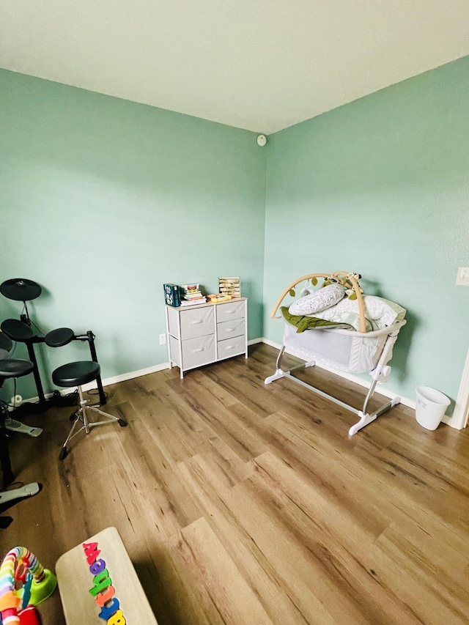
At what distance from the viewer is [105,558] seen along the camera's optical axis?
102 cm

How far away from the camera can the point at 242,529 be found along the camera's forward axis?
1.33 metres

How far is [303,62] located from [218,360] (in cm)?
267

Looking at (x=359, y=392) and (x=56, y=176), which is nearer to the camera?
(x=56, y=176)

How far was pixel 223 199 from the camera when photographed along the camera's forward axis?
304cm

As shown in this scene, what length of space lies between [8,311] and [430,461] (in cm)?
319

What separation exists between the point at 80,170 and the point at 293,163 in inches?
83.1

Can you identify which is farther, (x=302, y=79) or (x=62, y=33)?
(x=302, y=79)

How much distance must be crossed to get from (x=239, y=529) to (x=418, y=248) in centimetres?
226

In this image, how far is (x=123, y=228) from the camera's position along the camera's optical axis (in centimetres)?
247

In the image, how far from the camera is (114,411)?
7.42ft

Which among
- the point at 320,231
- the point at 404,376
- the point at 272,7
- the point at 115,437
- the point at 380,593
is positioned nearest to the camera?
the point at 380,593

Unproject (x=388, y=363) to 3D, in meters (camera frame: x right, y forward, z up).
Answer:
(1.37, 2.41, -0.45)

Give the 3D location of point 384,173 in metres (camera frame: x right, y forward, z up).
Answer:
(1.25, 2.26, 1.16)

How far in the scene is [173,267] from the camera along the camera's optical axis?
9.29 feet

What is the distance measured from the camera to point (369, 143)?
231 centimetres

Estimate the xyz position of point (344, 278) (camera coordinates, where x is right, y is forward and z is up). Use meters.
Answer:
(0.98, 2.40, 0.30)

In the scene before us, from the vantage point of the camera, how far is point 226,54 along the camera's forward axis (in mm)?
1765

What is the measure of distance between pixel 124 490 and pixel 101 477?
0.19m

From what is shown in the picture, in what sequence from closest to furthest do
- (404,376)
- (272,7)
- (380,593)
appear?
(380,593), (272,7), (404,376)

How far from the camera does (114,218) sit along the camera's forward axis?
2.42 meters

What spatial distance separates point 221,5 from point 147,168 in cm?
136

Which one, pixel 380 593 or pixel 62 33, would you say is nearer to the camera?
pixel 380 593
